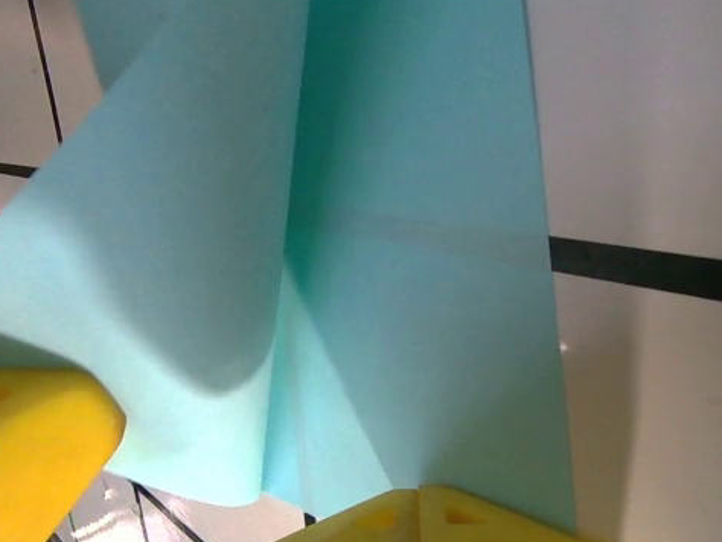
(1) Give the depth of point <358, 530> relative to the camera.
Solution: About 8 centimeters
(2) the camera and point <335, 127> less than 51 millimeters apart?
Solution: No
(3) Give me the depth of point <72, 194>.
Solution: About 7 centimeters
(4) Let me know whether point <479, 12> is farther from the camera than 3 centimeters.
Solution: Yes
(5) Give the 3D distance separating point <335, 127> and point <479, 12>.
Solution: About 3 centimeters
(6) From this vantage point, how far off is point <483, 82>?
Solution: About 7 centimeters
